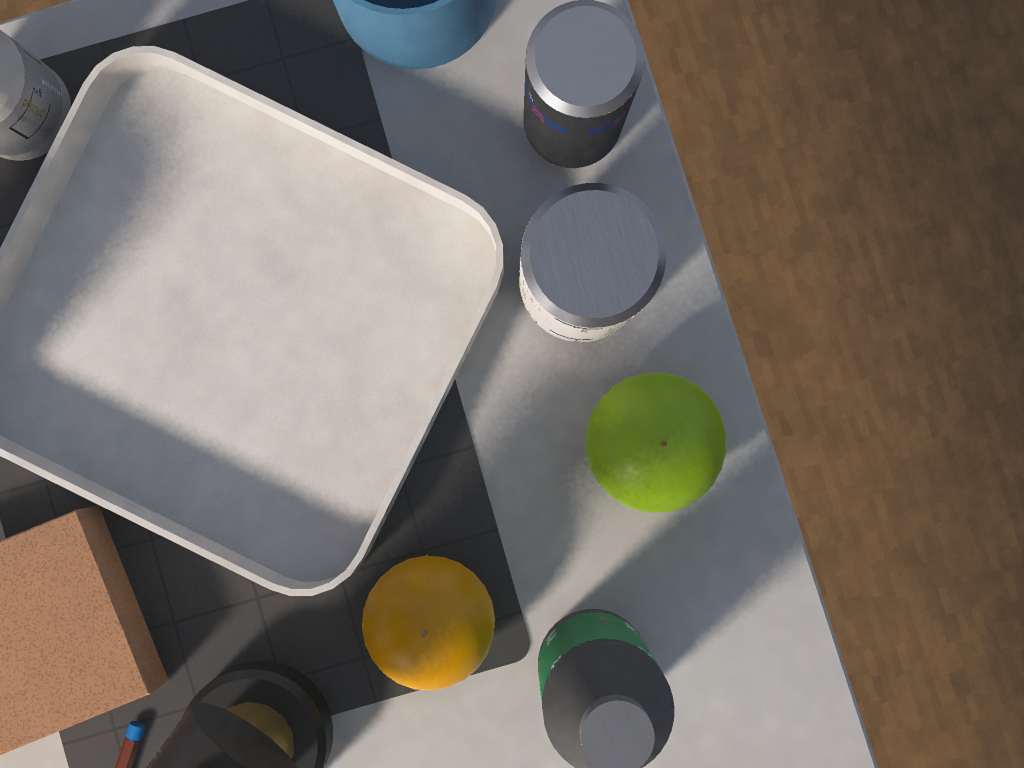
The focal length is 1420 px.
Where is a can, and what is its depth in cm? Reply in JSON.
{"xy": [590, 261], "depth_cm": 63.9}
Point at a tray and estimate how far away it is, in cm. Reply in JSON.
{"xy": [233, 319], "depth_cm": 75.6}
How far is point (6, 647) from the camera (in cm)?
71.5
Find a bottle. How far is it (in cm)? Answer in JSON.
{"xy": [603, 692], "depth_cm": 60.1}
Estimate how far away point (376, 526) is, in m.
0.72
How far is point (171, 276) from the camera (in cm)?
75.7
